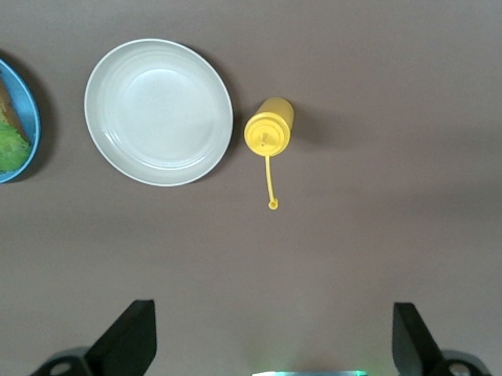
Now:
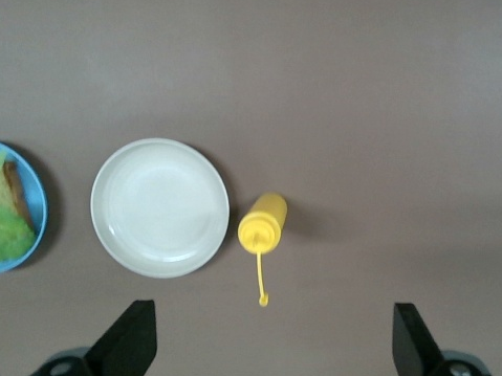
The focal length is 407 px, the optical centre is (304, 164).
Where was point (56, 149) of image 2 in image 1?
[40, 52]
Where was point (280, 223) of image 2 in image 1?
[288, 124]
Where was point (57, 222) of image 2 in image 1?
[51, 131]
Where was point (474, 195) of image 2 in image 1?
[491, 98]
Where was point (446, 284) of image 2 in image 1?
[456, 190]
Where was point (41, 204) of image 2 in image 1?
[32, 113]
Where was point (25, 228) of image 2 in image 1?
[18, 138]
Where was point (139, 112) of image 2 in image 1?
[129, 8]
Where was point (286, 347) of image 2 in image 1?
[294, 252]
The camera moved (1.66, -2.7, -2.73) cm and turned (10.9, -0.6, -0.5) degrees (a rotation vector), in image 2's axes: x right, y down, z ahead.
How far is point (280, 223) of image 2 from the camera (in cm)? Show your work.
Match in image 1: (288, 124)
Lens distortion: small
Without the rotation = (288, 124) rotated by (-10.9, 0.6, 0.5) degrees = (292, 202)
Disparity in y = 202 - 223 = -21 px
Pixels from centre = 202 - 164 = 38 px
Depth = (focal length * move down - pixels from centre * move ahead) / disparity = (407 * (-2.7) - 38 * (-2.73)) / (-21) = (-1098.9 - (-103.74)) / (-21) = -995.16 / (-21) = 47.4 cm
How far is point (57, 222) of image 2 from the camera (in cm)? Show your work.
Match in image 1: (51, 131)
Lens distortion: small
Without the rotation = (51, 131) rotated by (-10.9, 0.6, 0.5) degrees = (56, 206)
Disparity in y = 206 - 222 = -16 px
Pixels from centre = 206 - 164 = 42 px
Depth = (focal length * move down - pixels from centre * move ahead) / disparity = (407 * (-2.7) - 42 * (-2.73)) / (-16) = (-1098.9 - (-114.66)) / (-16) = -984.24 / (-16) = 61.5 cm
